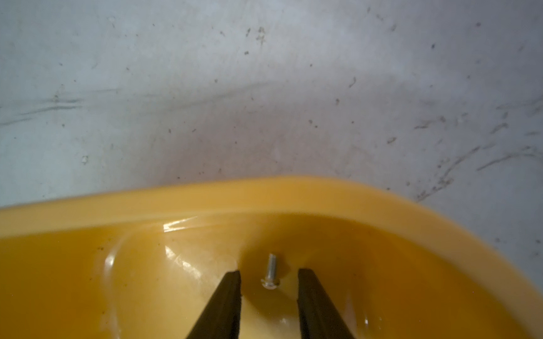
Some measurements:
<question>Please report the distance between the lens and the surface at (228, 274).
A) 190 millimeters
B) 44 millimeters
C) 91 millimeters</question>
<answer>C)</answer>
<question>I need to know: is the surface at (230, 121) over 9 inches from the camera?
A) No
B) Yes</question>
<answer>A)</answer>
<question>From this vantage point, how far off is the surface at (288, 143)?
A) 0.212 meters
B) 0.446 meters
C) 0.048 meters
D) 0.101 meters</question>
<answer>D)</answer>
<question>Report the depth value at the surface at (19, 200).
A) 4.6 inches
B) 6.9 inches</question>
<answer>A)</answer>
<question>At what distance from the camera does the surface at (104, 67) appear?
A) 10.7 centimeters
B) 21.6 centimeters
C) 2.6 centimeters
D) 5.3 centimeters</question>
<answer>A)</answer>
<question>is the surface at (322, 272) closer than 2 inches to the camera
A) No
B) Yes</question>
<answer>A)</answer>
